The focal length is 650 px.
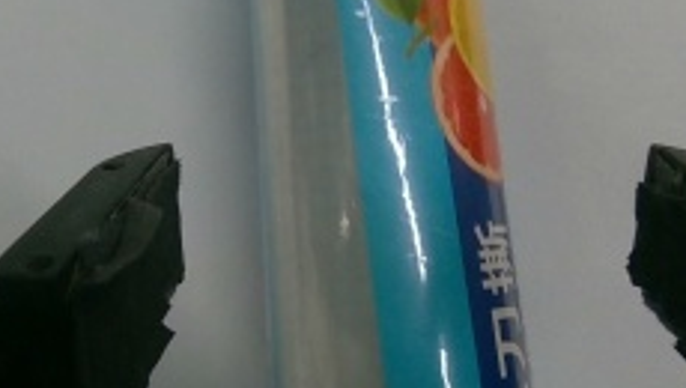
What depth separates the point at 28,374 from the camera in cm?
7.0

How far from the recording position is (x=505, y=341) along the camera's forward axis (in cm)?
13.3

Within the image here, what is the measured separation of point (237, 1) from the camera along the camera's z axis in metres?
0.205

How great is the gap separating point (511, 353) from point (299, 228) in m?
0.051

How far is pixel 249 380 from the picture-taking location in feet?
0.629

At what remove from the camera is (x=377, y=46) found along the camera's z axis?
13.8cm

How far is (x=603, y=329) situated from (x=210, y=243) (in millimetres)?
126

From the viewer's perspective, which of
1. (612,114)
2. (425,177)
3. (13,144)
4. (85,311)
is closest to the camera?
(85,311)

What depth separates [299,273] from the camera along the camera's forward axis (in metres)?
0.140

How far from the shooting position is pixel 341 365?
0.133 metres

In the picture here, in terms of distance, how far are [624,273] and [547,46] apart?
79 mm

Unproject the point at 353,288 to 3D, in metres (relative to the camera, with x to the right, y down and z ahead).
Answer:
(0.002, 0.019, 0.134)

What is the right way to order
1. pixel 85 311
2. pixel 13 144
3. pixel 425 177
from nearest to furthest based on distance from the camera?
pixel 85 311 < pixel 425 177 < pixel 13 144

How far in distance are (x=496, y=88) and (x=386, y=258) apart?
4.02 inches

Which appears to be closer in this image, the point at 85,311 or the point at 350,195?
the point at 85,311

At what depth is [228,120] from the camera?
0.200 m

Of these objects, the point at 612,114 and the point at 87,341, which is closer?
the point at 87,341

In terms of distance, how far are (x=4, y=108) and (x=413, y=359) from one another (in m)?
0.142

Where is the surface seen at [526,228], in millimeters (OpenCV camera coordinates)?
(59, 11, 208)

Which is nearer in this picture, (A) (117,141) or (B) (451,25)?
(B) (451,25)

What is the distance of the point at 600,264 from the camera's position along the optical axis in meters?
0.211

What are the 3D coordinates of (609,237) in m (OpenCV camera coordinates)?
(0.088, 0.014, 0.212)

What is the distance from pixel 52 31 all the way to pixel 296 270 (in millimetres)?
117
